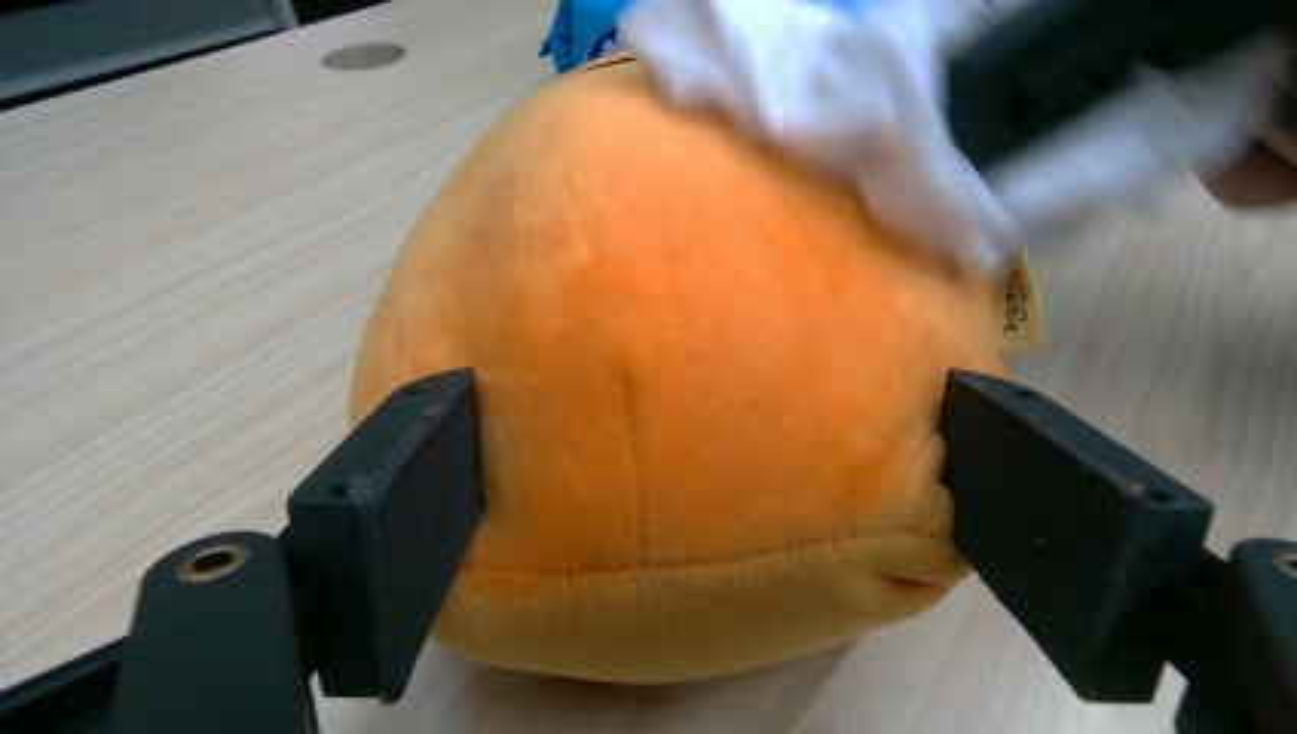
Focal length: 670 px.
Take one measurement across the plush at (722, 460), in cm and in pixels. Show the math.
Real size: about 9.3 cm
Edge pixels: (397, 270), (943, 590)
Size in pixels = sqrt((943 - 397)^2 + (590 - 270)^2) = 633 px
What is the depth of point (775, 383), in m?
0.083
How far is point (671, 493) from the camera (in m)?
0.083
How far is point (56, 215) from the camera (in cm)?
27.1
